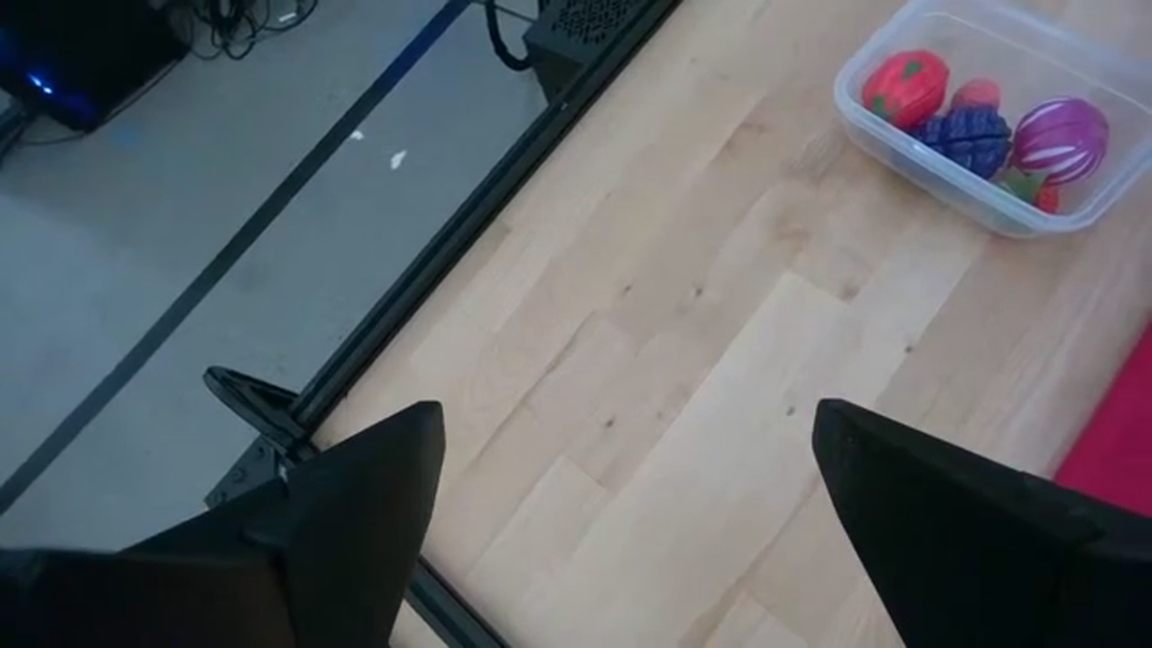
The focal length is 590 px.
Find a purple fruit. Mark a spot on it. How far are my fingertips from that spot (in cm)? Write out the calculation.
Where the fingertips would meet: pixel (634, 431), depth: about 11.0 cm
Purple fruit: pixel (1062, 132), depth: about 34.6 cm
Forward = object depth - fingertip depth = 34.6 - 11.0 = 23.6 cm
Right of the fingertips: about 28.0 cm
Down from the fingertips: about -13.8 cm
Distance = sqrt(forward^2 + right^2 + down^2) = sqrt(23.6^2 + 28.0^2 + (-13.8)^2) = 39.1 cm
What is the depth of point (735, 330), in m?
0.40
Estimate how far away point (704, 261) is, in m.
0.42
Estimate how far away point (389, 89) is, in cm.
169.9
